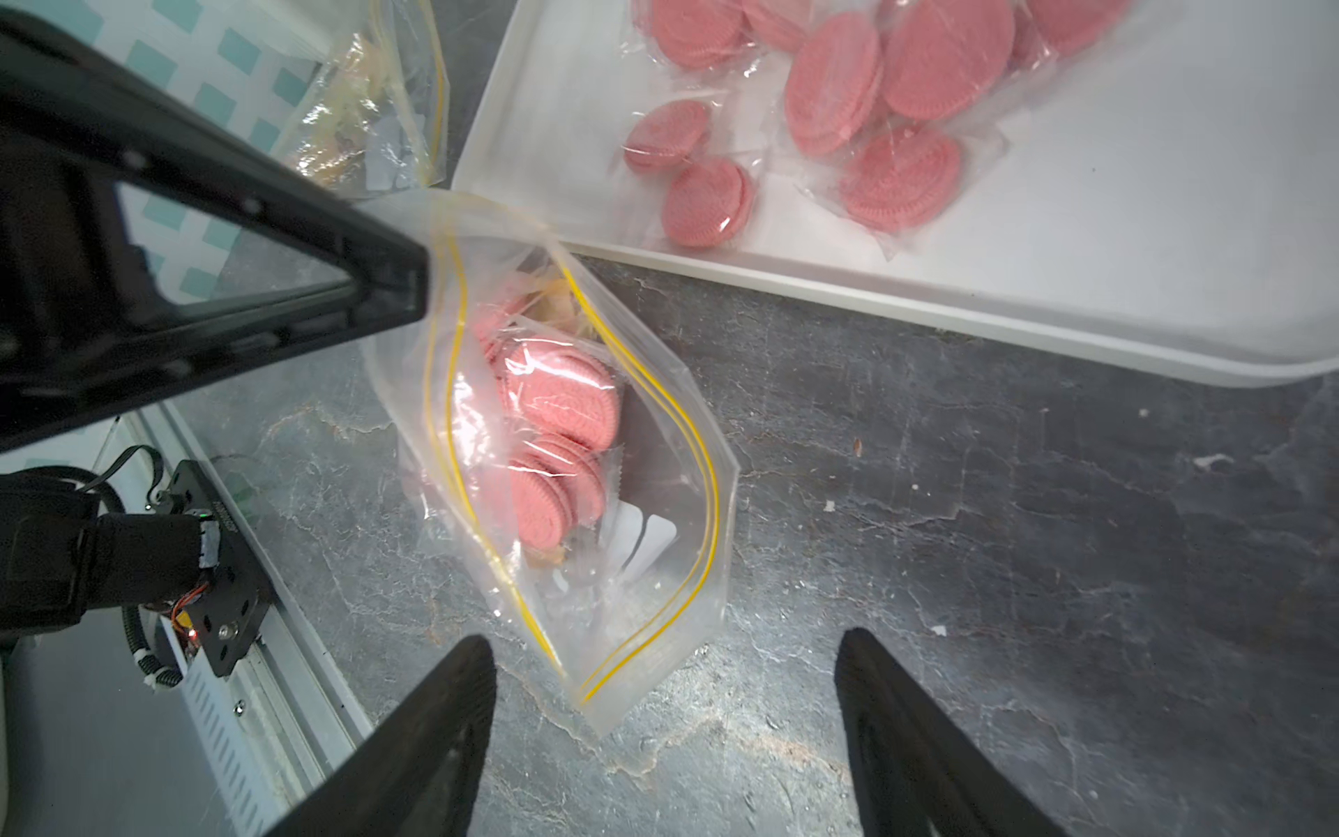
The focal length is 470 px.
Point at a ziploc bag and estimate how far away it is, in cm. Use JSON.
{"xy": [607, 408], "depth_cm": 17.9}
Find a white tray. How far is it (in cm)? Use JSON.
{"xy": [1141, 245], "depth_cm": 15.9}
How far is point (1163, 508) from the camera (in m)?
0.147
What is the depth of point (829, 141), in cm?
20.2
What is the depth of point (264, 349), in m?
0.104
